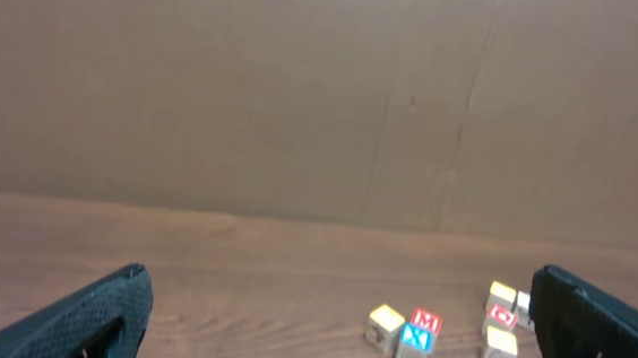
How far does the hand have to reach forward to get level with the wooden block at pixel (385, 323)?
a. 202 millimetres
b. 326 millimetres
a
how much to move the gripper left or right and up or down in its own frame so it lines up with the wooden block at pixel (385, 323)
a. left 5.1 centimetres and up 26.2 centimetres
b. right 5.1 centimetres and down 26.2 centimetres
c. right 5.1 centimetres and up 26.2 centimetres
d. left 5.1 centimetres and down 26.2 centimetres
b
